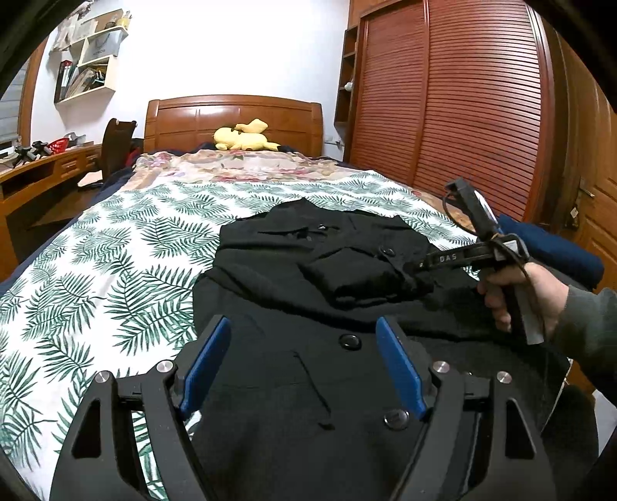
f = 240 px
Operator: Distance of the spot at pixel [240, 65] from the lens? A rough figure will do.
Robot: Approx. 1284 millimetres.
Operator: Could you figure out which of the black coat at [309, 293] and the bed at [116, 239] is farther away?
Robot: The bed.
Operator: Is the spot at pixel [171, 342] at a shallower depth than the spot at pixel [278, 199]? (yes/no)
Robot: Yes.
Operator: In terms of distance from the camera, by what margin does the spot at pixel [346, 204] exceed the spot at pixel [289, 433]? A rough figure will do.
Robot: Approx. 545 millimetres.
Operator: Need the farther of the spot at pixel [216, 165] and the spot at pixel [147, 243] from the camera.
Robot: The spot at pixel [216, 165].
